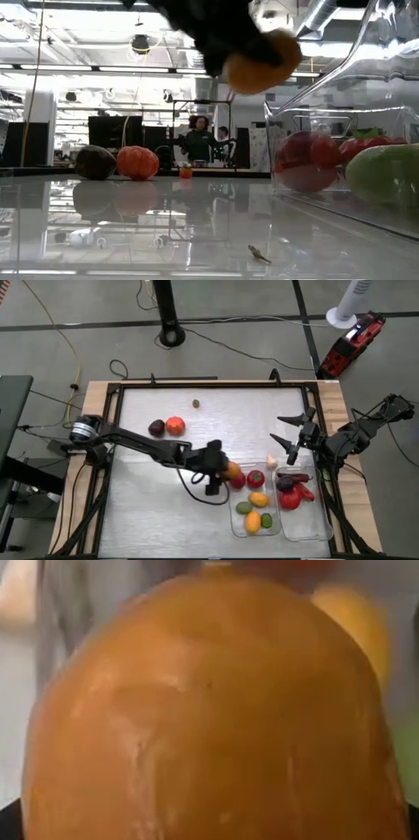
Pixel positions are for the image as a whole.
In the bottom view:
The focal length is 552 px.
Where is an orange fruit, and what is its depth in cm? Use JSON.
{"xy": [221, 795], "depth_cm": 6.3}
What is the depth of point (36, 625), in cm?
30.7
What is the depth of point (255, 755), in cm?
6.5
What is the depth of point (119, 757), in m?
0.067
